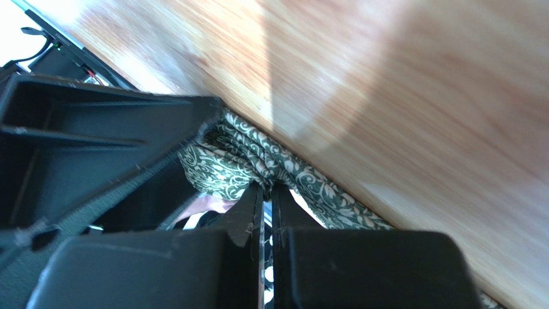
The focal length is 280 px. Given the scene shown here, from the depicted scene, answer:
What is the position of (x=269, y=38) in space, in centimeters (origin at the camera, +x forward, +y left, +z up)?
(6.0, 0.0, 2.5)

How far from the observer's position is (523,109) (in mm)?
35

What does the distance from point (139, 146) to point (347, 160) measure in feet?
0.268

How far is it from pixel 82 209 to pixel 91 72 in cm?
42.6

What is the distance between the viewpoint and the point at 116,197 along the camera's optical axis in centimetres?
10.9

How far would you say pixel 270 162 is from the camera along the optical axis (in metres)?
0.126

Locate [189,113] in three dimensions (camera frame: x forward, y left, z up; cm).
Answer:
(11.8, 3.5, 1.7)

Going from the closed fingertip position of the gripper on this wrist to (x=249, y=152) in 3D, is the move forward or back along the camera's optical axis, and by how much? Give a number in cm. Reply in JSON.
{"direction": "back", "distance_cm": 1.8}

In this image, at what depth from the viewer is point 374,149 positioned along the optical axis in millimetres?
69

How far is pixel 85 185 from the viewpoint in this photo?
0.349 feet

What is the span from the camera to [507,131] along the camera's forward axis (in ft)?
0.129

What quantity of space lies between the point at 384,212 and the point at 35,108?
146mm

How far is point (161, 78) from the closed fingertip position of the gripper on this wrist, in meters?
0.103

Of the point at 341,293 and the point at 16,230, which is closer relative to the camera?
the point at 341,293

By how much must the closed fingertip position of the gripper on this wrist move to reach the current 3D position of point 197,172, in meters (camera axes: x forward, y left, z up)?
(0.003, 0.040, 0.007)

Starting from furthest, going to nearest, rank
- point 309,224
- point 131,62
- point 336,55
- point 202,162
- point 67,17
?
point 67,17 > point 131,62 > point 202,162 > point 309,224 > point 336,55

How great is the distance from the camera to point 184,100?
0.394 ft

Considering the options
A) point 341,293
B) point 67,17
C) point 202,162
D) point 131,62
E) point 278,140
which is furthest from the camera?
point 67,17

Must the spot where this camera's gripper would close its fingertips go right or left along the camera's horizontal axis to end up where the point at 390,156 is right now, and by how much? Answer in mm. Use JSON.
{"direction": "right", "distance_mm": 29}

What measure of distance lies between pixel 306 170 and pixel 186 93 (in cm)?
9.4

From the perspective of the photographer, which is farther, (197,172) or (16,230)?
(197,172)

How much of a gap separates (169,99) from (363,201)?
0.092m

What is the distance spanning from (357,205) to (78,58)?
476mm

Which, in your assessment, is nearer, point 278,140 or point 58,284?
point 58,284

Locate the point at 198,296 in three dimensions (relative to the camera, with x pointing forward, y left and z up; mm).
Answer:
(31, 8, -16)

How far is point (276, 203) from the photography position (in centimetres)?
10.7

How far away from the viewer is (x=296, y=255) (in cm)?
3.3
